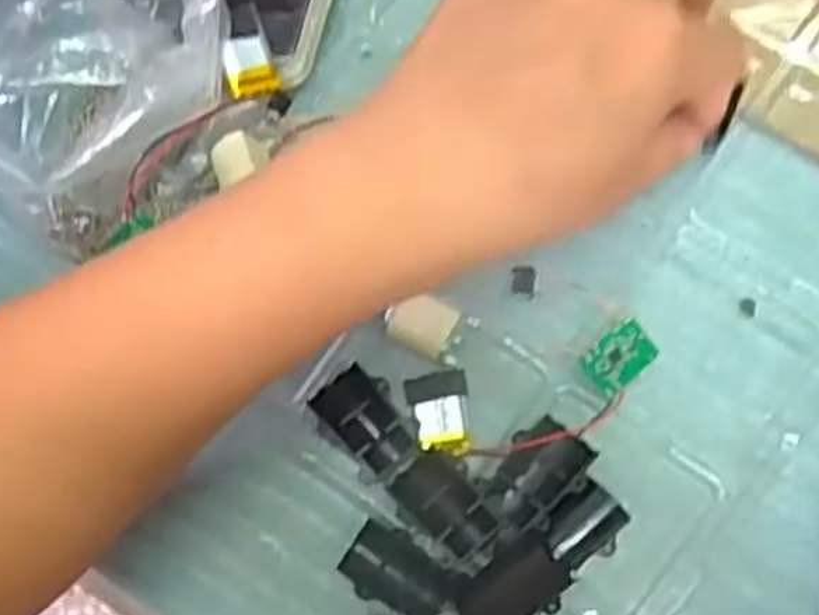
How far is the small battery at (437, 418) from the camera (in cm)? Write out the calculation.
Opposite edges: (448, 368), (448, 455)
Physical span ~ 3.1 cm
Apparent span = 455 - 368 = 87 px
Focal length ~ 1010 px
Depth = focal length * physical span / apparent span = 1010 * 3.1 / 87 = 36.0 cm
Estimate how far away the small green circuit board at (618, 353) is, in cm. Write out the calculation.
Opposite edges: (588, 385), (645, 330)
Physical span ~ 2.7 cm
Apparent span = sqrt((645 - 588)**2 + (385 - 330)**2) = 79 px
Depth = focal length * physical span / apparent span = 1010 * 2.7 / 79 = 34.5 cm
